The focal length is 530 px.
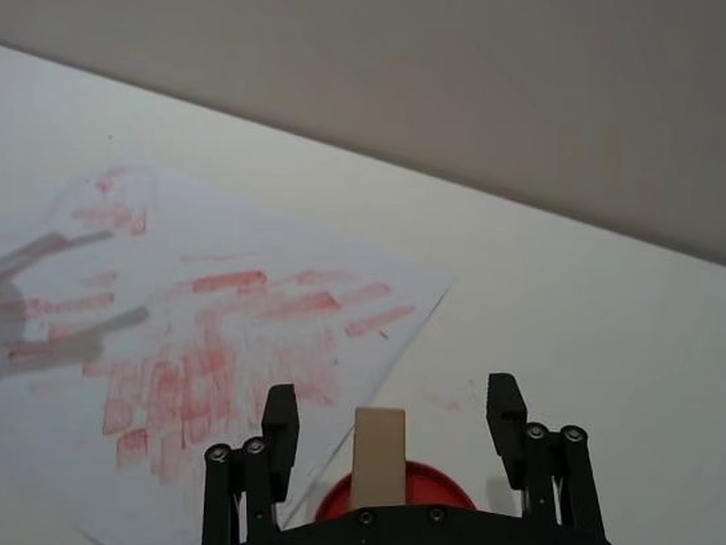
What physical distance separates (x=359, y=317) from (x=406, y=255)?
0.205ft

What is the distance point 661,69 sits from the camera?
282 mm

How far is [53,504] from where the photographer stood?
211mm

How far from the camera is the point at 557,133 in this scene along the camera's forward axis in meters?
0.335

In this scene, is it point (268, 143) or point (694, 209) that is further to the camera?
point (268, 143)

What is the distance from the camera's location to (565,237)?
1.124 ft

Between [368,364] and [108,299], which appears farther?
[108,299]

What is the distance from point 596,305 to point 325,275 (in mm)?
158

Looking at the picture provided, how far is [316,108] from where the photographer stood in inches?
16.88

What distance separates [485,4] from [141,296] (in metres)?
0.267

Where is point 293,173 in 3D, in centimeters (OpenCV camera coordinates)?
(-5.3, -7.6, 40.3)

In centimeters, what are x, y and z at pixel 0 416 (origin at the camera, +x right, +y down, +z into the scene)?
(-16.4, 6.5, 24.1)

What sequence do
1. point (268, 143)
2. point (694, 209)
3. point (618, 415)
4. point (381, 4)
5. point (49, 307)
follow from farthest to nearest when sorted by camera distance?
point (268, 143), point (381, 4), point (694, 209), point (49, 307), point (618, 415)

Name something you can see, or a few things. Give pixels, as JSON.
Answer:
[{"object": "stamp", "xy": [380, 455]}]

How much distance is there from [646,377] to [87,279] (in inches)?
12.33

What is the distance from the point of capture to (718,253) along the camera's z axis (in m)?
0.323

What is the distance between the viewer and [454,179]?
39.7 cm

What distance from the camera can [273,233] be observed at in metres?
0.346
